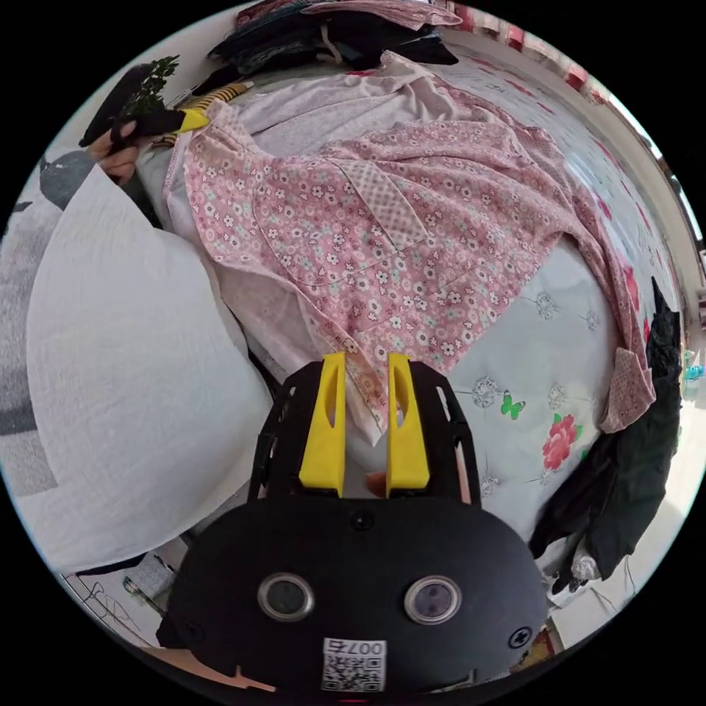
Camera-to-point at column 430, row 296 range in inches?
~6.6 in
What's the camera's distance to the point at column 422, row 285 in inches?
~6.6 in
How far does the point at column 450, row 512 lie from the point of view of this shot in inches?
~1.7 in
How far is the point at column 337, row 529 from where the picture was taken in inches?
~1.6 in
